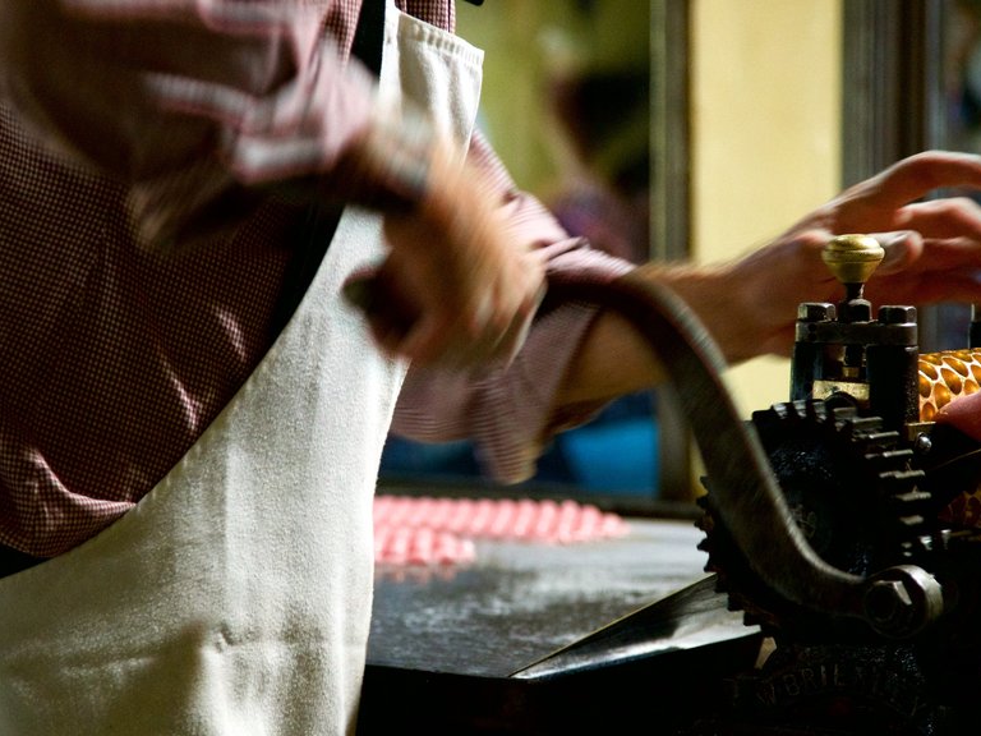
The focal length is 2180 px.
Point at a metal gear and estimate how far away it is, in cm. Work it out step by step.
Location: (827, 510)
Edge pixels: (765, 630), (876, 418)
Size in the image = √((876 − 765)² + (630 − 418)²) = 239 px
Real size ≈ 14.2 cm
Distance from the camera = focal length × real size / size in the image = 2180 × 14.2 / 239 = 129.5 cm
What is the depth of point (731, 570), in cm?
134.1
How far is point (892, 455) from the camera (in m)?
1.292
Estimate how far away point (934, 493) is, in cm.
132.1
